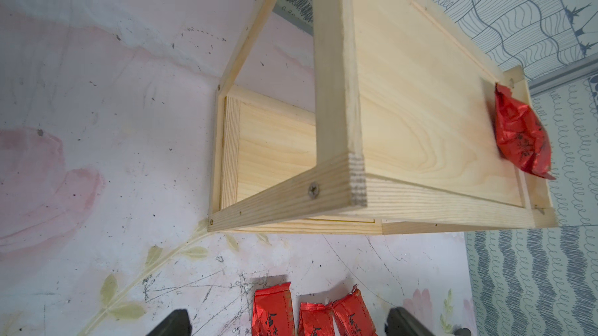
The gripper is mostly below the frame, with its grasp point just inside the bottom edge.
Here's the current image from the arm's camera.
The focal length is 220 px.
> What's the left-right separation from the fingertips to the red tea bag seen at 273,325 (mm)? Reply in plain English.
Compared with the fingertips, the red tea bag seen at 273,325 sits off to the side by 18 mm to the left.
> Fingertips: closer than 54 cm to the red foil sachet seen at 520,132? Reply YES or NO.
YES
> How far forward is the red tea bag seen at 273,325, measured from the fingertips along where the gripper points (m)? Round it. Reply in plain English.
The axial distance from the jaws to the red tea bag seen at 273,325 is 0.11 m.
